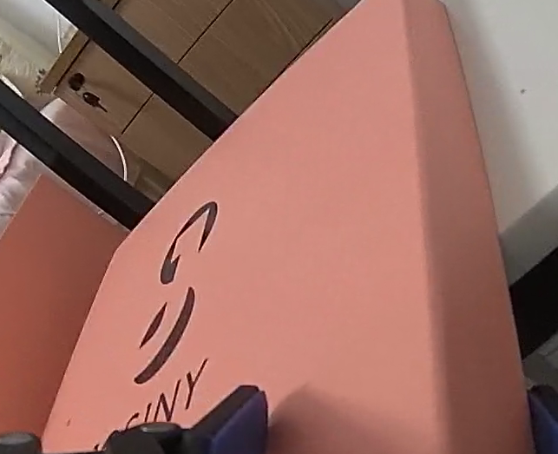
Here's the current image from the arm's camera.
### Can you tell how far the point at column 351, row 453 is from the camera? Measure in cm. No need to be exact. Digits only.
12

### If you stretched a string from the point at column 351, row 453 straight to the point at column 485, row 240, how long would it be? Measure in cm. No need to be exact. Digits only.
7

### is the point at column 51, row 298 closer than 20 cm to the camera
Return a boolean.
false

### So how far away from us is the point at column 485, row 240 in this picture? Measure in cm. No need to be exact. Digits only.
17

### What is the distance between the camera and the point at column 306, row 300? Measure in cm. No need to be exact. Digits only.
18

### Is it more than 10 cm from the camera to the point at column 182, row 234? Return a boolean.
true

